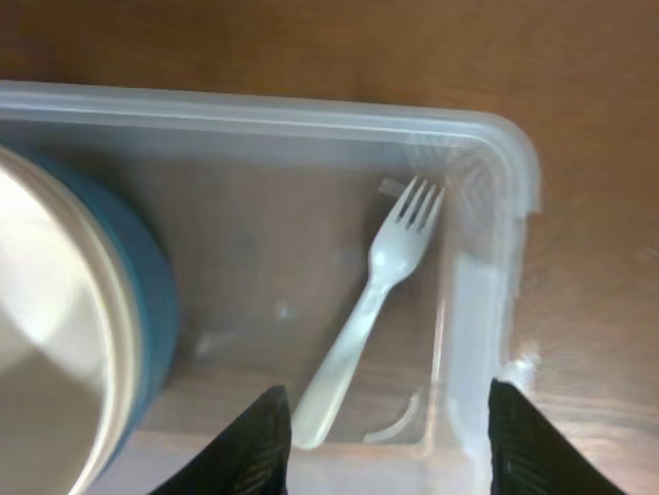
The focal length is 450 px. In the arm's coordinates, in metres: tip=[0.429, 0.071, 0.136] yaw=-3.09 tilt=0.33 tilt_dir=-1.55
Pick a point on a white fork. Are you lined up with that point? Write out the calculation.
White fork: at (398, 248)
Going straight down, the gripper lands at: (376, 284)
Gap right in the image ≈ 0.011 m
Gap up in the image ≈ 0.018 m
Image right, in the arm's axes = (cos(yaw), sin(yaw)) = (cos(-3.09), sin(-3.09)) = (-0.999, -0.052)
Image up, in the arm's axes = (-sin(yaw), cos(yaw)) = (0.052, -0.999)
Move = gap right × image right + gap up × image up = 0.011 × (-0.999, -0.052) + 0.018 × (0.052, -0.999) = (-0.010, -0.019) m
Goal = tip + move = (0.429, 0.071) + (-0.010, -0.019) = (0.419, 0.052) m
Distance to move = √((-0.010)² + (-0.019)²) = 0.021 m
Lined up (within 0.02 m)? 0.021 ≥ 0.02, so no
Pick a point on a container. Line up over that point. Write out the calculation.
Container: at (261, 179)
Going straight down, the gripper lands at: (376, 284)
Gap right in the image ≈ -0.061 m
Gap up in the image ≈ 0.054 m
Image right, in the arm's axes = (cos(yaw), sin(yaw)) = (cos(-3.09), sin(-3.09)) = (-0.999, -0.052)
Image up, in the arm's axes = (-sin(yaw), cos(yaw)) = (0.052, -0.999)
Move = gap right × image right + gap up × image up = -0.061 × (-0.999, -0.052) + 0.054 × (0.052, -0.999) = (0.064, -0.051) m
Goal = tip + move = (0.429, 0.071) + (0.064, -0.051) = (0.493, 0.020) m
Distance to move = √(0.064² + (-0.051)²) = 0.082 m
Lined up to begin with (within 0.02 m)? 0.082 ≥ 0.02, so no
